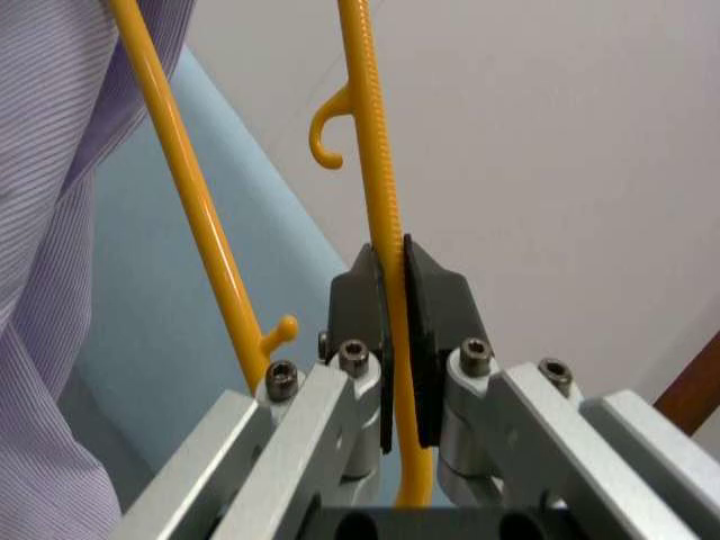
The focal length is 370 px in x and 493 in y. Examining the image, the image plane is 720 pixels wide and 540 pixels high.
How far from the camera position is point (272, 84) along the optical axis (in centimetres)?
66.0

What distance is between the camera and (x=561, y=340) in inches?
24.25

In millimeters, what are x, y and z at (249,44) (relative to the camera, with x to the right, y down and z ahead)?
(-196, -312, 659)

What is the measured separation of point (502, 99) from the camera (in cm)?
62.1

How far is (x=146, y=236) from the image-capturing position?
1.866ft

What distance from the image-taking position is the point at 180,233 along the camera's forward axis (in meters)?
0.57

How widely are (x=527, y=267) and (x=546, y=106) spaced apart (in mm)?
208

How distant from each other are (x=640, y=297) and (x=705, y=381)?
128 mm

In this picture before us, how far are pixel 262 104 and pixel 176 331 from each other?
334 millimetres

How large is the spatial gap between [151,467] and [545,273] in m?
0.67

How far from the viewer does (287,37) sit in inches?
25.86

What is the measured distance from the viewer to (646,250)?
60.6 cm

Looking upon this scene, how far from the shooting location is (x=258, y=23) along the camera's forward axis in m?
0.66

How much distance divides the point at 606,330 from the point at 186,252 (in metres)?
0.70

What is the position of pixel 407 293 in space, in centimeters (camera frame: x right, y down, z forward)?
(1.7, 0.5, 12.1)

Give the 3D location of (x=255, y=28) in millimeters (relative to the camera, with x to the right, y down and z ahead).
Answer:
(-183, -334, 659)

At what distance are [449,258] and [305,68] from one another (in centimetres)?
36.4

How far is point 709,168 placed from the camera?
601 mm
